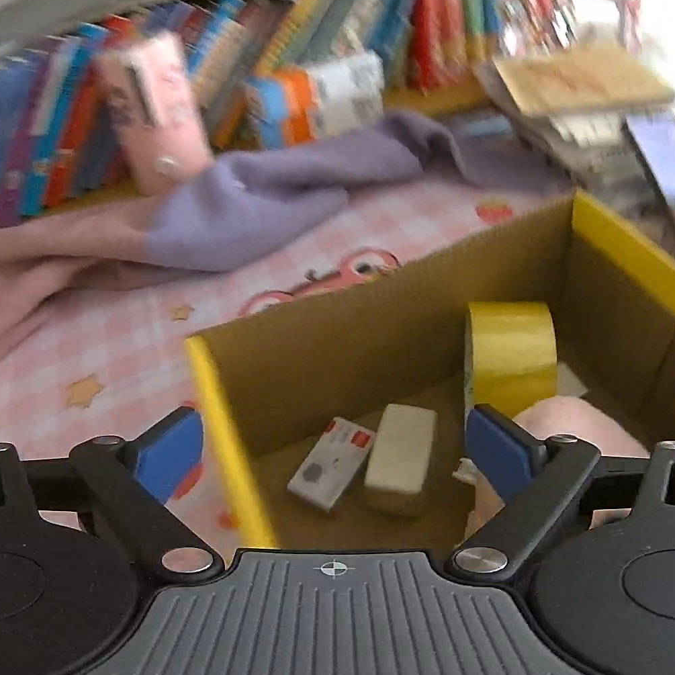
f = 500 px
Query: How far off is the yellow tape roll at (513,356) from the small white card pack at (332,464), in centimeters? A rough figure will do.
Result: Roughly 12 centimeters.
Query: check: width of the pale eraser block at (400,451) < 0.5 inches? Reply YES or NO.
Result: NO.
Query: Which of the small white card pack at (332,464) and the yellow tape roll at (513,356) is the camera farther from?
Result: The small white card pack.
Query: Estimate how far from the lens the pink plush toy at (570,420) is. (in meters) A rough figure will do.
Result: Roughly 0.18 meters.
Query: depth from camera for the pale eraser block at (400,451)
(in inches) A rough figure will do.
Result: Roughly 10 inches.
